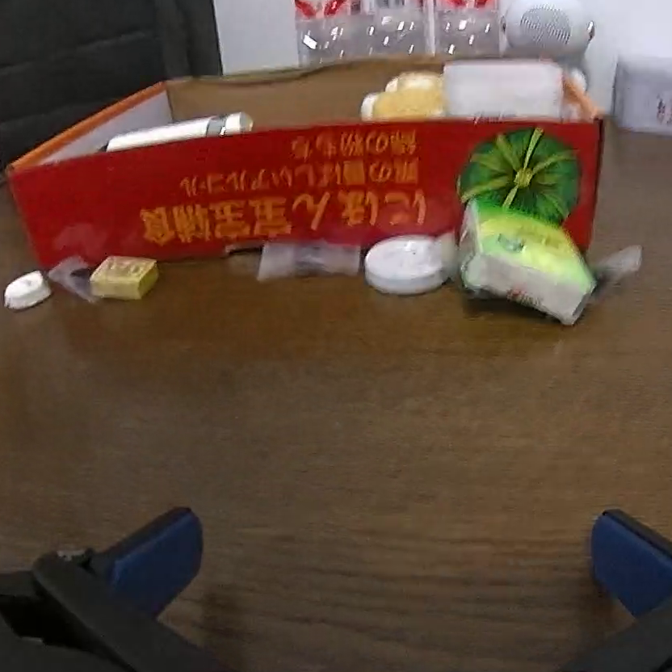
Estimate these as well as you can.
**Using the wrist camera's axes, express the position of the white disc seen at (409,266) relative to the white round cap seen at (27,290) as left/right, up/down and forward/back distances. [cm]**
21.3 cm right, then 0.2 cm up, then 1.8 cm back

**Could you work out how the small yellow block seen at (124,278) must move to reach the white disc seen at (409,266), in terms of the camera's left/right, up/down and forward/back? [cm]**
14.4 cm right, then 0.1 cm up, then 1.0 cm back

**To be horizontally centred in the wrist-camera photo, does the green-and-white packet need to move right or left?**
left

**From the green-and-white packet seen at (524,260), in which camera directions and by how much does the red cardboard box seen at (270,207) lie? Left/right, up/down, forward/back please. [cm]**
11.3 cm left, then 3.9 cm up, then 6.2 cm forward

